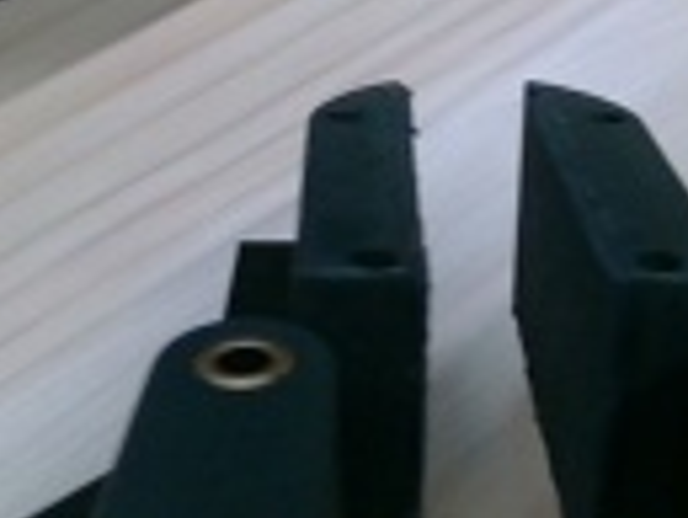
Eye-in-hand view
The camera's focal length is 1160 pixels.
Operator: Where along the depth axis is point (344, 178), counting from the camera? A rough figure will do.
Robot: approx. 9 cm
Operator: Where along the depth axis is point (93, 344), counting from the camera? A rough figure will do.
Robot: approx. 13 cm
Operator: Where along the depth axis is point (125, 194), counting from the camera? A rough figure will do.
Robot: approx. 13 cm
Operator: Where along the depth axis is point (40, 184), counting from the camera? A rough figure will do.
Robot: approx. 13 cm
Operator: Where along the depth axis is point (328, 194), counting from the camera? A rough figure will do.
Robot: approx. 8 cm
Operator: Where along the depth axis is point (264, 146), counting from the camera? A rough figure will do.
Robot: approx. 13 cm
